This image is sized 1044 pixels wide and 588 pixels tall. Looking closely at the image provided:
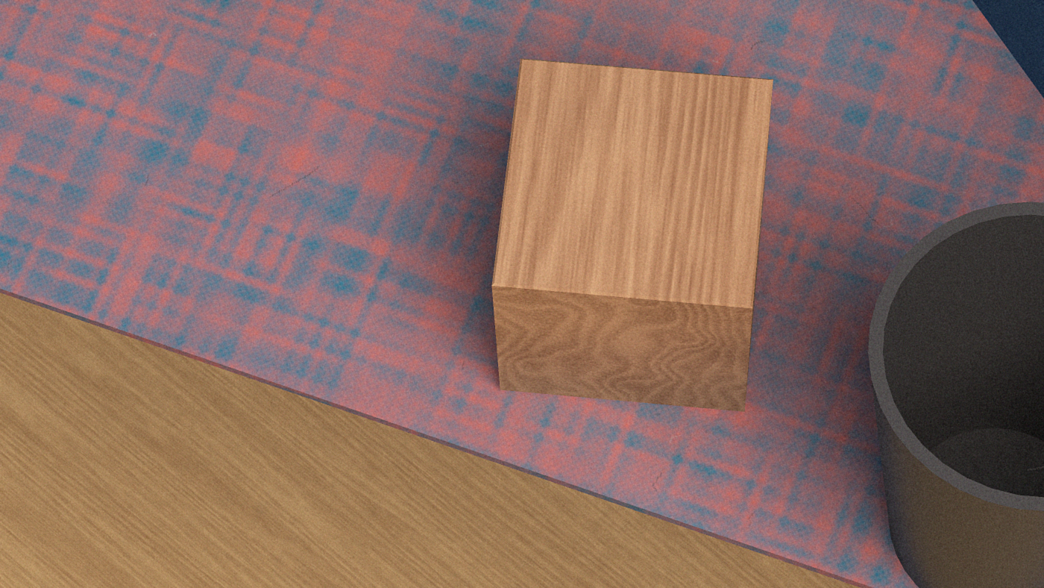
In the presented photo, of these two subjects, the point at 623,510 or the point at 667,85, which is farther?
the point at 623,510

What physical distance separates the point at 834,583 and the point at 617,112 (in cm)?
80.9

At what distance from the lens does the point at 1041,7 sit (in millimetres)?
816

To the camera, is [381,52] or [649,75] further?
[381,52]

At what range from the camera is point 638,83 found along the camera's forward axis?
782mm

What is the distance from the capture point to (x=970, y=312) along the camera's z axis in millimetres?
756

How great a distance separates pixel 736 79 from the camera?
782 millimetres

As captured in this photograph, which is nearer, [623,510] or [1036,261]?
[1036,261]

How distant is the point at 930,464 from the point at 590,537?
87.6 centimetres

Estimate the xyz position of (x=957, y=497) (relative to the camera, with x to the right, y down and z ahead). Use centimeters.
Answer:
(8.8, 4.1, 70.6)

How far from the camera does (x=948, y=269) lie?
73.6cm

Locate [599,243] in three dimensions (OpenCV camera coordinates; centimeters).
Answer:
(1.7, -1.1, 76.5)

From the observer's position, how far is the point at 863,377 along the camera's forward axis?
812 mm

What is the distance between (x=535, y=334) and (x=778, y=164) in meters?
0.089

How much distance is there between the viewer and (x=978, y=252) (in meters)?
0.736

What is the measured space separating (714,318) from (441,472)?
832 millimetres

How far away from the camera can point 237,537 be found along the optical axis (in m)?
1.579
